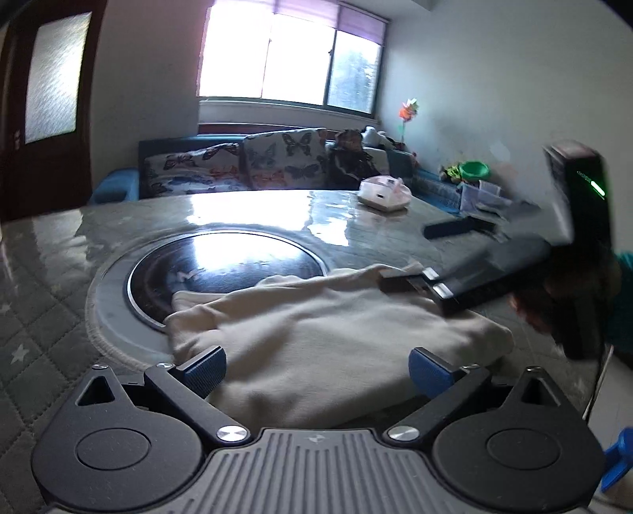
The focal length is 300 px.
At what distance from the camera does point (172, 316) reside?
7.93 inches

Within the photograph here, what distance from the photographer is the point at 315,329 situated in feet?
0.70

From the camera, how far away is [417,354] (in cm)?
12.3

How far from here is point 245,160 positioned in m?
1.75

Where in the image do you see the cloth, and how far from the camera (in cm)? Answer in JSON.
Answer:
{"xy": [317, 328], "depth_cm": 21.4}

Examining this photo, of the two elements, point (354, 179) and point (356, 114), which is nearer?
point (354, 179)

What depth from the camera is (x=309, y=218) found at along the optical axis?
506 mm

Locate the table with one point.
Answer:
[47,277]

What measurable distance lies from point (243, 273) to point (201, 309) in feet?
0.36

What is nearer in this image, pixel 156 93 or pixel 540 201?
pixel 156 93

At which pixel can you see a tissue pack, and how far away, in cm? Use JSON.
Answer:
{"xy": [384, 194], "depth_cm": 60.8}

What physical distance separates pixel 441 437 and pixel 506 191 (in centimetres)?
246.6

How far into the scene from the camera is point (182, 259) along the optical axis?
1.092 feet

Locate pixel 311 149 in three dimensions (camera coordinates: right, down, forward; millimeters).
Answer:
(-52, -898, 1923)

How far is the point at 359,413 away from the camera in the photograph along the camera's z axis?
16.0 cm

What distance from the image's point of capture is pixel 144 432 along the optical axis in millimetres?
52

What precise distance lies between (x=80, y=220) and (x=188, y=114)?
64.17 inches

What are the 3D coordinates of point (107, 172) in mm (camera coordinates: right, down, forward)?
(-1390, -696, 1474)

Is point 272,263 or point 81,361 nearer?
point 81,361

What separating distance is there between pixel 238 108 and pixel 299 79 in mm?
746

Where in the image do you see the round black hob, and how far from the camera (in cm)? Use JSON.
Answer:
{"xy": [222, 257], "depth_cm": 35.0}
